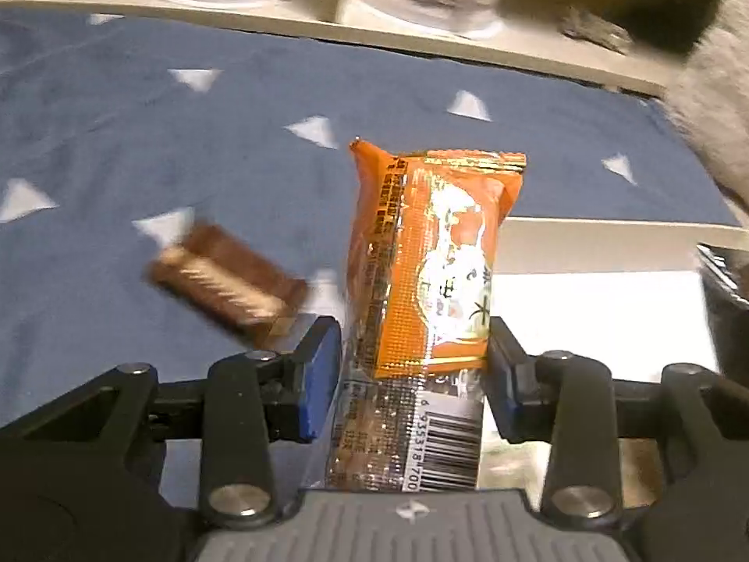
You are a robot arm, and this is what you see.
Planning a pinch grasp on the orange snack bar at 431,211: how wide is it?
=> Somewhere near 37 millimeters.
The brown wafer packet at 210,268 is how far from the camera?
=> 318 millimeters from the camera.
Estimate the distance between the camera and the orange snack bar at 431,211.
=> Maybe 150 millimeters.
